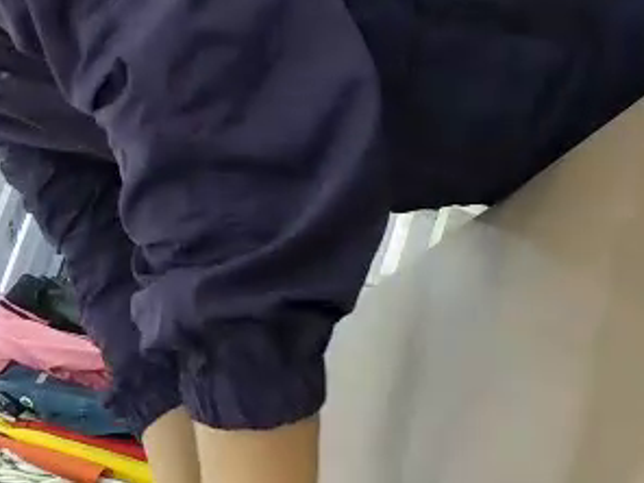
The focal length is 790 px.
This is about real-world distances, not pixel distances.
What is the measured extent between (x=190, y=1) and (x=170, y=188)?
0.09 metres

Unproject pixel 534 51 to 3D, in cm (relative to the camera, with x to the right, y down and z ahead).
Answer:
(15.4, -13.7, 54.6)

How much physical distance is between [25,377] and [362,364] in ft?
4.92

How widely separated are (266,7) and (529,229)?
300mm

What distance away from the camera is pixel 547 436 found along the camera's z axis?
47.6 cm

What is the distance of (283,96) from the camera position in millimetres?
389

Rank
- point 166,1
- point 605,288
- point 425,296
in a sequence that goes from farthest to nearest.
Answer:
1. point 425,296
2. point 605,288
3. point 166,1

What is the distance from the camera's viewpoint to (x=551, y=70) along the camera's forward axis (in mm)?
554

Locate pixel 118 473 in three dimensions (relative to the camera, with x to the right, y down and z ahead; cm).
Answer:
(-52.6, 60.6, 195.2)

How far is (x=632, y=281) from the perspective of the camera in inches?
17.55

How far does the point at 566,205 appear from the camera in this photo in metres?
0.55

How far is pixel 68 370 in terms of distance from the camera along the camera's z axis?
212.8 cm

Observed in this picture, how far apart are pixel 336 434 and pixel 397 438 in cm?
18.1

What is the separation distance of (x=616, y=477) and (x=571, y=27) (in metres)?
0.31

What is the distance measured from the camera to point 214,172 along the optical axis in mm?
388

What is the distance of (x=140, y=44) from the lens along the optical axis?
37.4 centimetres

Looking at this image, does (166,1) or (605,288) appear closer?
(166,1)

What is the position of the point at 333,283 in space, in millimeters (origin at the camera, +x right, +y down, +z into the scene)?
(6, 21, 400)

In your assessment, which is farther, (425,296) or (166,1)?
(425,296)

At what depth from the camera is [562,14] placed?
53.2 centimetres

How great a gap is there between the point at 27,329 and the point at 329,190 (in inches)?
78.20

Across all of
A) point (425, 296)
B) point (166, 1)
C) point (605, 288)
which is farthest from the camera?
point (425, 296)
